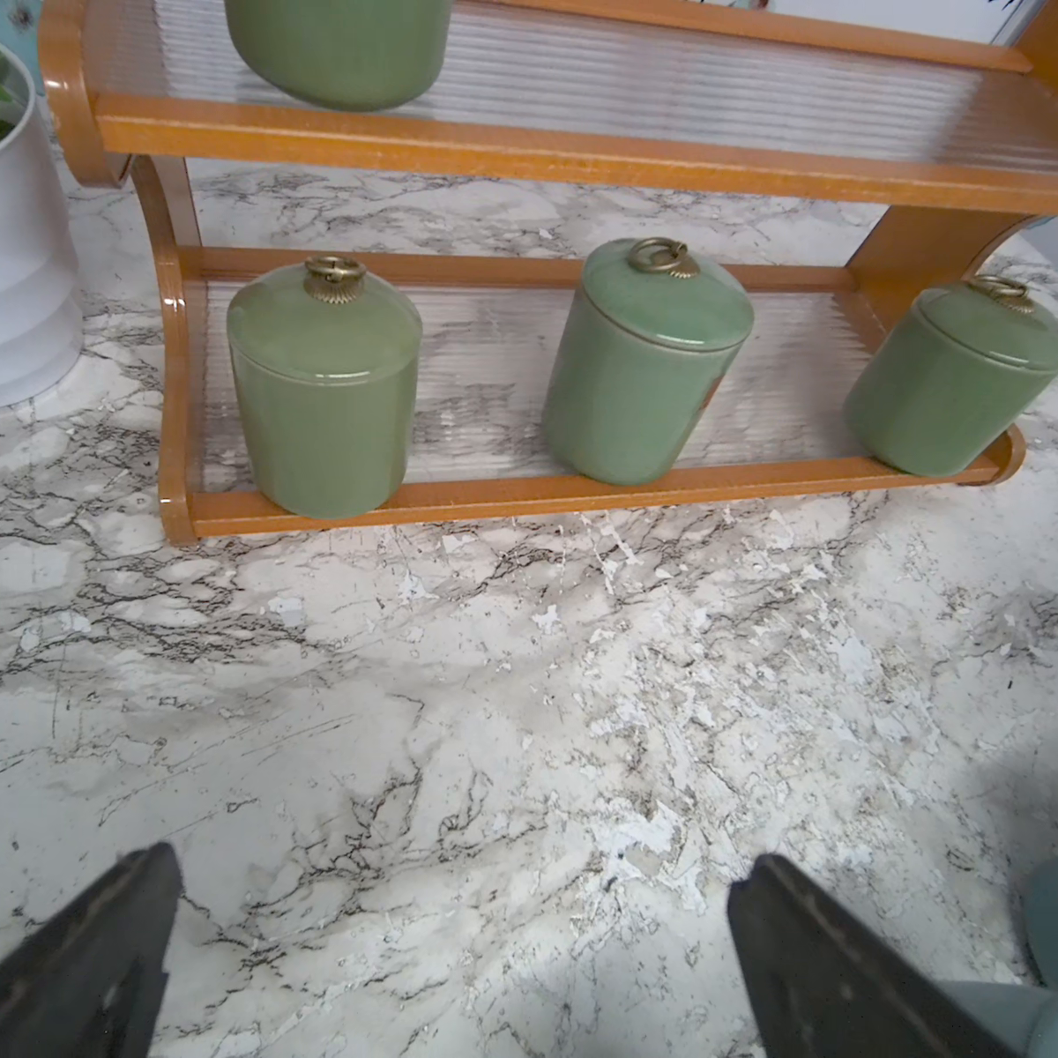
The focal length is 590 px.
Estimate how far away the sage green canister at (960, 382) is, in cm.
29.5
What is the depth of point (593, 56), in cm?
26.3
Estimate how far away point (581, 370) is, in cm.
27.9
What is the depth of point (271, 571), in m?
0.284
